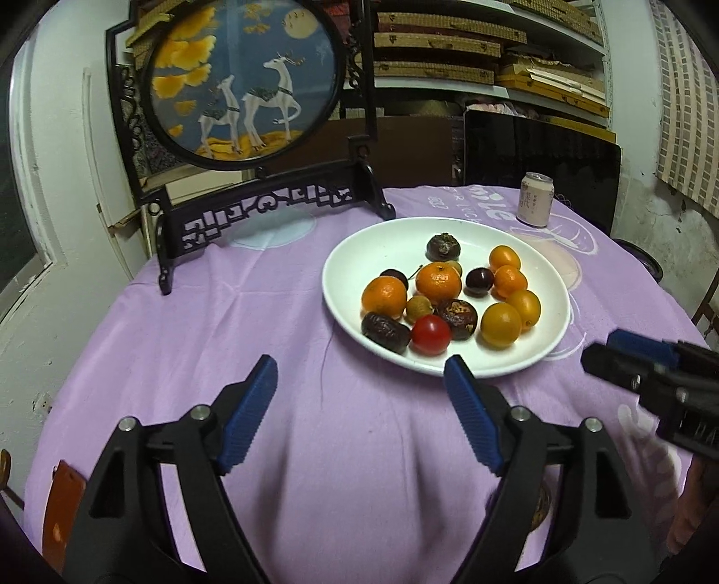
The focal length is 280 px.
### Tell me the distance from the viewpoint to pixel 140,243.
Roughly 109.9 centimetres from the viewpoint.

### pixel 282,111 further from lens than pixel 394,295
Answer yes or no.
Yes

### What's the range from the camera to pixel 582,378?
Estimated at 17.8 centimetres.

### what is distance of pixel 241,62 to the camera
About 26.4 centimetres from the camera.

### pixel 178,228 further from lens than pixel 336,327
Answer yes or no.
Yes

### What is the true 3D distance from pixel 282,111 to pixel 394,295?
Best guess: 32.1 centimetres.

